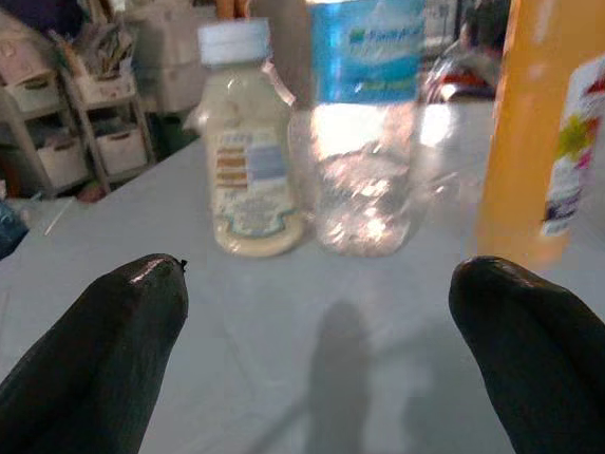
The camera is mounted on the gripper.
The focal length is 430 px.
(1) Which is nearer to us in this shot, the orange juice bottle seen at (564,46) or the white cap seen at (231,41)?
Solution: In the comparison between the orange juice bottle seen at (564,46) and the white cap seen at (231,41), the closer to the camera is the orange juice bottle.
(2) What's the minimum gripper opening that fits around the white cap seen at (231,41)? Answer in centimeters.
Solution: The span of the white cap seen at (231,41) from edge to edge is 2.1 centimetres.
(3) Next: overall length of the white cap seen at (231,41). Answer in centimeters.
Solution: From one end to the other, the white cap seen at (231,41) is roughly 3.9 centimetres.
